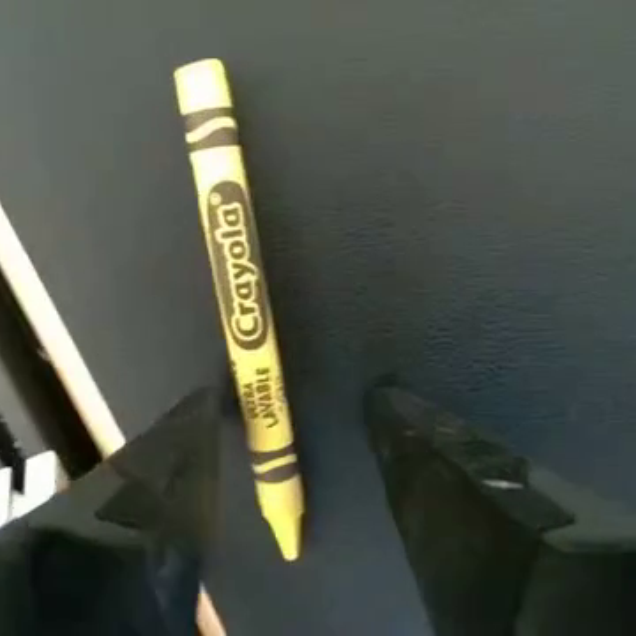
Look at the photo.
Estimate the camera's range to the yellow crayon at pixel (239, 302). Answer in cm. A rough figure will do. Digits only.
9
